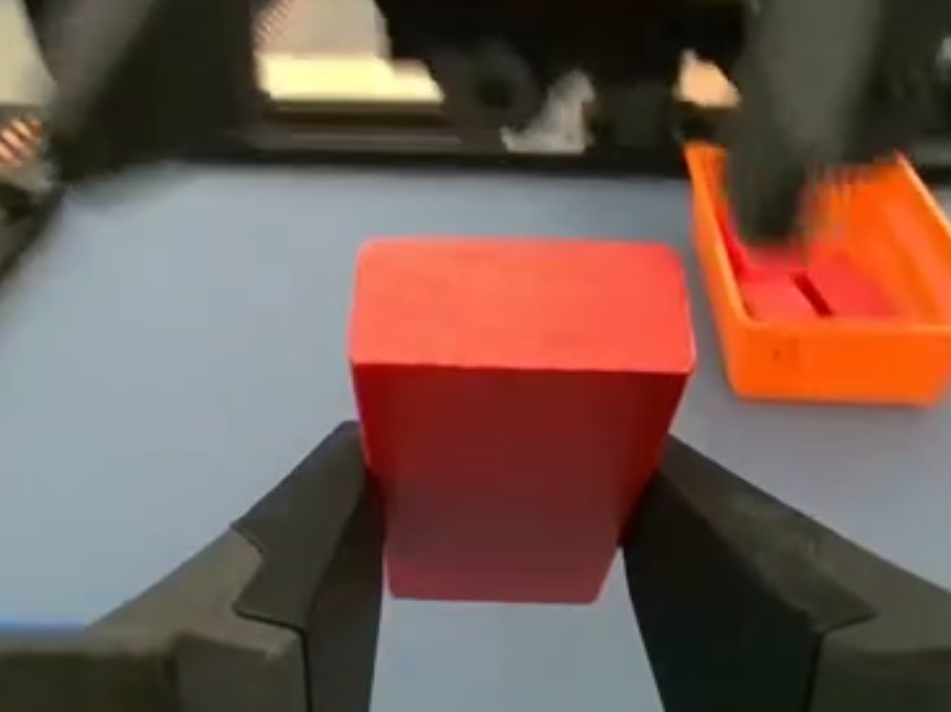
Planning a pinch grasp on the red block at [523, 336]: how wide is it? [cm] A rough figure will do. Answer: About 3 cm.
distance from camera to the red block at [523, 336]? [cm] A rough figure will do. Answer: About 8 cm.
